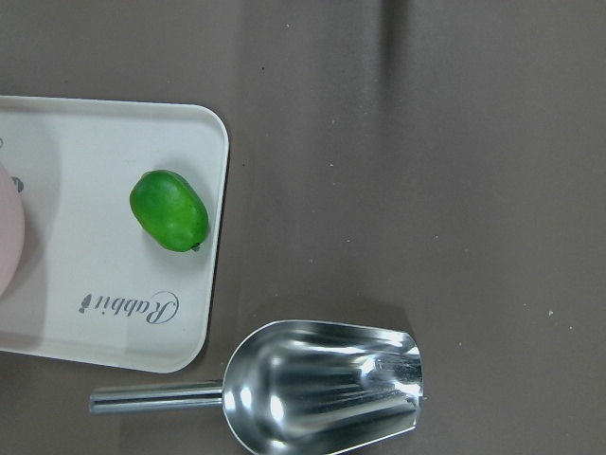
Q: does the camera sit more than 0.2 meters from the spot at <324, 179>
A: yes
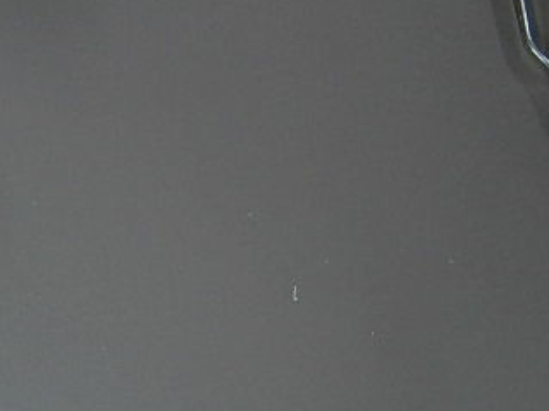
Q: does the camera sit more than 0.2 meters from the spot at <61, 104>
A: yes
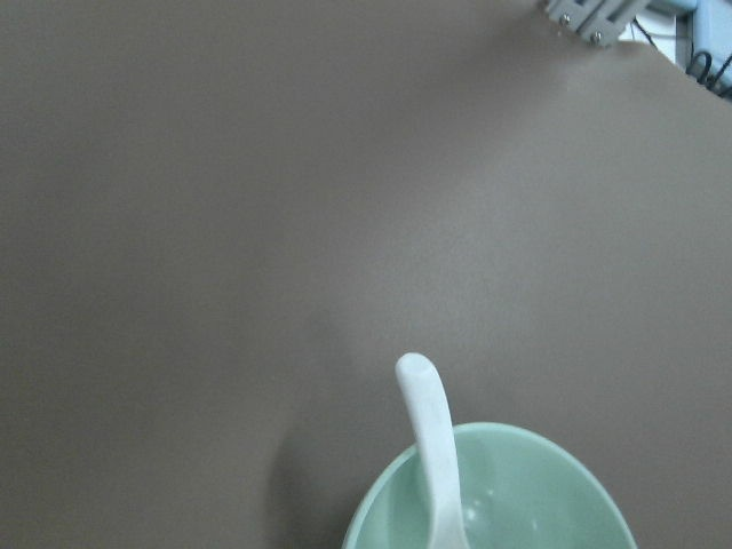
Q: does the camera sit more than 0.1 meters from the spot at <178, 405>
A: yes
